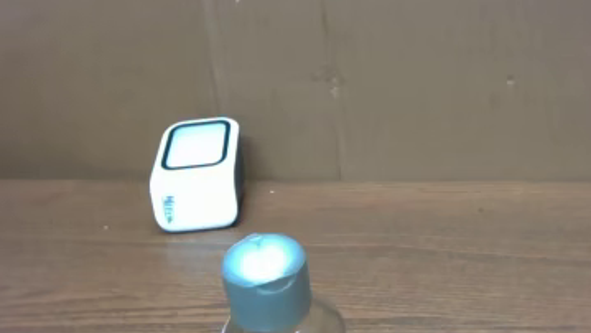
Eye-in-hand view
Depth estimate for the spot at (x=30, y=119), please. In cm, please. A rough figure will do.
79
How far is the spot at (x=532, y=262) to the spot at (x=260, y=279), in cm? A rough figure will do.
34
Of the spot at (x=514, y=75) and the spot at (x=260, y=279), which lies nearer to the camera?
spot at (x=260, y=279)
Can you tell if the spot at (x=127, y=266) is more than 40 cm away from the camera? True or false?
True.
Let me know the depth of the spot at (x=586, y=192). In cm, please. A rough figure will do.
54
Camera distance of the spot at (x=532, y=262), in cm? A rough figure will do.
44
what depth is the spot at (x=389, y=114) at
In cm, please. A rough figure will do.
61
